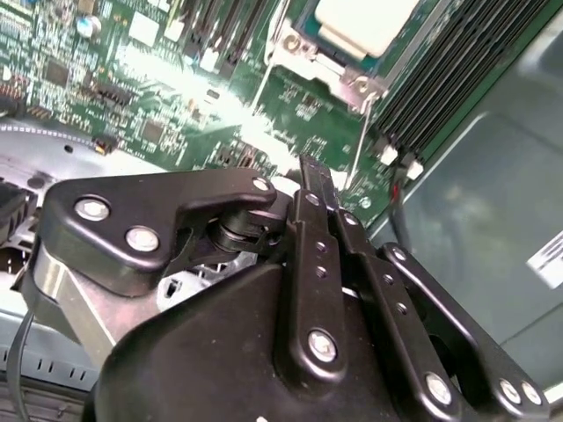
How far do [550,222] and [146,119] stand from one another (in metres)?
0.211

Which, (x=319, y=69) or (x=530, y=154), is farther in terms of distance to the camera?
(x=319, y=69)

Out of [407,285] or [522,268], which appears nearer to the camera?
[407,285]

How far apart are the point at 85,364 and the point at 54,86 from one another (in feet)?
0.541

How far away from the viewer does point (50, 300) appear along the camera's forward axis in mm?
77

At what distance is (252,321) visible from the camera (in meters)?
0.071

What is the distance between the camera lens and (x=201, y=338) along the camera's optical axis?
62 mm

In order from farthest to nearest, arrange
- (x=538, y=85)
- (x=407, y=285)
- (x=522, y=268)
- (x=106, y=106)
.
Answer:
(x=106, y=106)
(x=538, y=85)
(x=522, y=268)
(x=407, y=285)

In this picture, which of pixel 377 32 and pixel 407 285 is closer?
pixel 407 285

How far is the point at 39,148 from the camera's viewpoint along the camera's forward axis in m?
0.232

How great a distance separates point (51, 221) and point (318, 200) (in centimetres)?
8.6

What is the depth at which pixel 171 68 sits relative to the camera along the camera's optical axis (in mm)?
193

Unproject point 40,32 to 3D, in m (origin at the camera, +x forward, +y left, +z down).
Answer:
(0.182, 0.127, -0.093)

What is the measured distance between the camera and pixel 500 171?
0.174m

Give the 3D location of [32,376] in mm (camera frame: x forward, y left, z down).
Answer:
(214, 154, 104)

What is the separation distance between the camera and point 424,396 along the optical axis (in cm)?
6.3

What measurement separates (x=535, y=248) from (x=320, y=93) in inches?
5.17

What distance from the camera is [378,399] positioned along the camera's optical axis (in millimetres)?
69

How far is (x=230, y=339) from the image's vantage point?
0.065 meters

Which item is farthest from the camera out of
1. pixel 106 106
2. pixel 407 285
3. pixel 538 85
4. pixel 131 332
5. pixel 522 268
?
pixel 106 106

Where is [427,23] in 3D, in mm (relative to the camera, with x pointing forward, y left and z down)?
(181, -77, -98)

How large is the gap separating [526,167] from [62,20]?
24.3 cm

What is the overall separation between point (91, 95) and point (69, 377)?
0.569ft
